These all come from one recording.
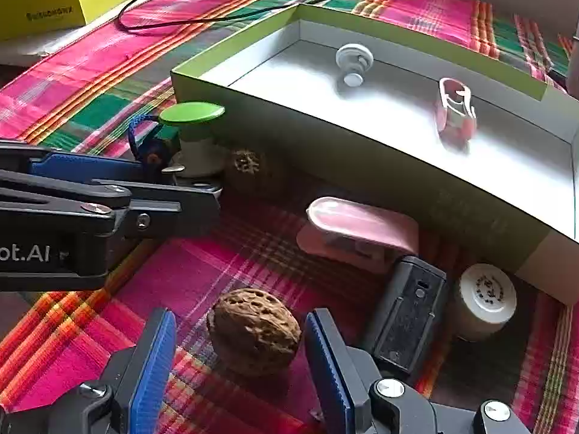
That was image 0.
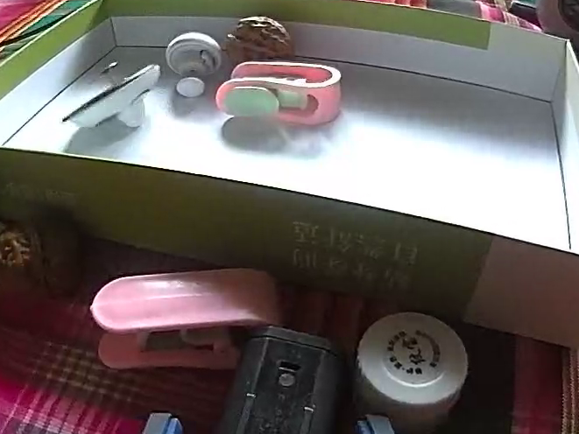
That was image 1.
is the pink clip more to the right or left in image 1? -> left
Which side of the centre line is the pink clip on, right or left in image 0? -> right
